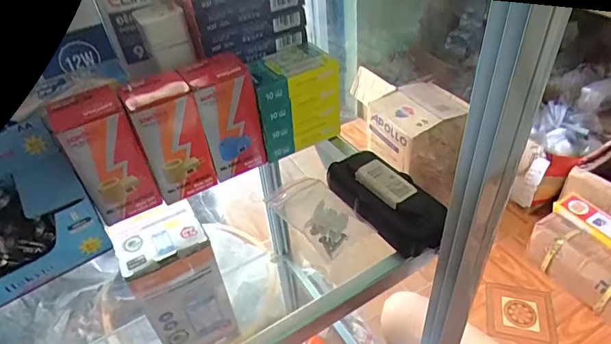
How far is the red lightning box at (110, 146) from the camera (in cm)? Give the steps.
Endpoints: (76, 93), (130, 217)
Real size ≈ 10.7 cm
Apparent size = √((130 - 76)² + (217 - 93)²) = 135 px
Focal length ≈ 430 px
Depth = focal length × real size / apparent size = 430 × 10.7 / 135 = 34.1 cm
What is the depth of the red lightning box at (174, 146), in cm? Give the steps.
Endpoints: (148, 77), (197, 193)
Real size ≈ 10.4 cm
Apparent size = √((197 - 148)² + (193 - 77)²) = 126 px
Depth = focal length × real size / apparent size = 430 × 10.4 / 126 = 35.5 cm
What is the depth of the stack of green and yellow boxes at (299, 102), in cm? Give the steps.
Endpoints: (290, 46), (310, 146)
Real size ≈ 9.4 cm
Apparent size = √((310 - 290)² + (146 - 46)²) = 102 px
Depth = focal length × real size / apparent size = 430 × 9.4 / 102 = 39.6 cm
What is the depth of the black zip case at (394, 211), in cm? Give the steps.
Endpoints: (344, 158), (439, 246)
Real size ≈ 10.4 cm
Apparent size = √((439 - 344)² + (246 - 158)²) = 129 px
Depth = focal length × real size / apparent size = 430 × 10.4 / 129 = 34.7 cm
